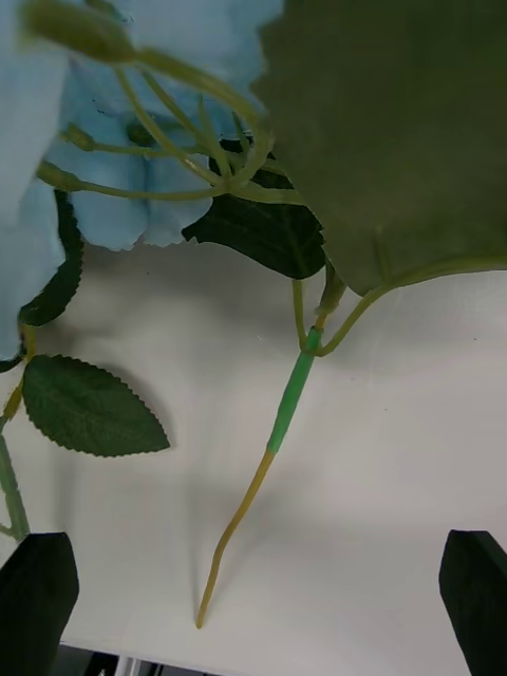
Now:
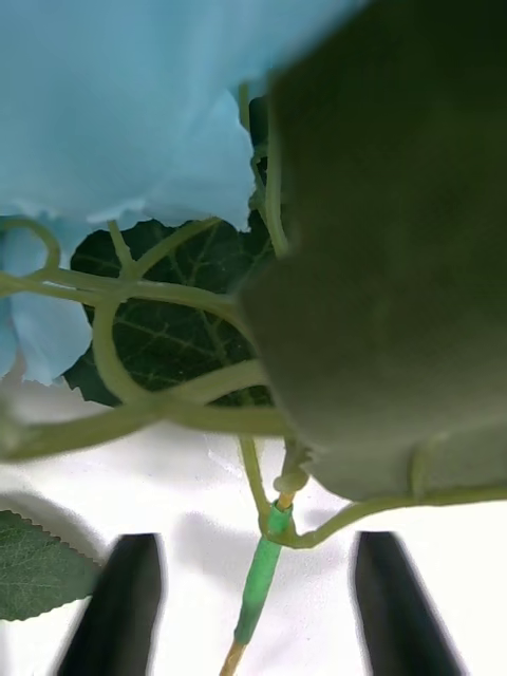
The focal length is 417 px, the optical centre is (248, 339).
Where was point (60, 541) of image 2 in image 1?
[138, 399]
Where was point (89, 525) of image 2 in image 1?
[158, 392]
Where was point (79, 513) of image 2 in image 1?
[152, 382]
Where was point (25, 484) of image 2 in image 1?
[114, 354]
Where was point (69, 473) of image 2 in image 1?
[150, 346]
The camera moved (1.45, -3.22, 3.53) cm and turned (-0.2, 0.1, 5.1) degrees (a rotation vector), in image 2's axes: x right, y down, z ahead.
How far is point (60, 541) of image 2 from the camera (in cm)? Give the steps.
In image 1: (138, 399)
Lens distortion: small
Corrected for the turn = (138, 399) rotated by (0.2, -0.1, -5.1) degrees = (143, 407)
Shift in y = 407 − 541 = -134 px
Pixels from centre = 407 − 339 = 68 px
Depth = (focal length × move down − pixels from centre × move ahead) ÷ shift = (417 × (-3.22) − 68 × 3.53) ÷ (-134) = (-1342.74 − 240.04) ÷ (-134) = -1582.78 ÷ (-134) = 11.8 cm
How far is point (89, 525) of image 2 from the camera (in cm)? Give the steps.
In image 1: (158, 392)
Lens distortion: small
Corrected for the turn = (158, 392) rotated by (0.2, -0.1, -5.1) degrees = (162, 398)
Shift in y = 398 − 525 = -127 px
Pixels from centre = 398 − 339 = 59 px
Depth = (focal length × move down − pixels from centre × move ahead) ÷ shift = (417 × (-3.22) − 59 × 3.53) ÷ (-127) = (-1342.74 − 208.27) ÷ (-127) = -1551.01 ÷ (-127) = 12.2 cm
